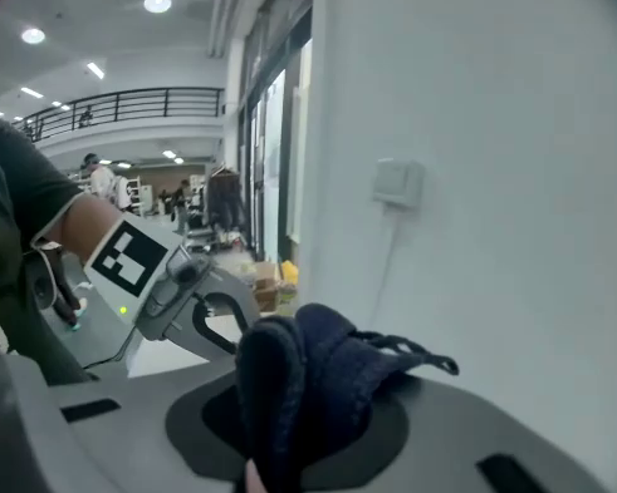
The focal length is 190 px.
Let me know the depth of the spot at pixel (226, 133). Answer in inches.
132.9

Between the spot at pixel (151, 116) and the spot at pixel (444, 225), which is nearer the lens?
spot at pixel (444, 225)

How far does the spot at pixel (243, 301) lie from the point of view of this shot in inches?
7.5

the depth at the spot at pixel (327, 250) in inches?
23.9

